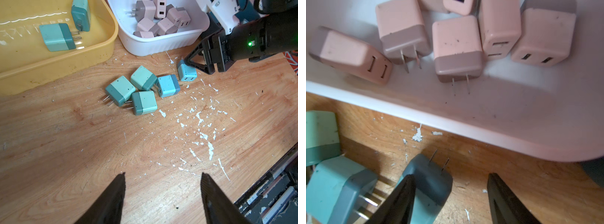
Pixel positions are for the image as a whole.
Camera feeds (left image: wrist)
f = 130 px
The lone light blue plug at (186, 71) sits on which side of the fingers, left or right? Right.
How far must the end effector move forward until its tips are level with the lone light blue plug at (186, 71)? 0.252 m.
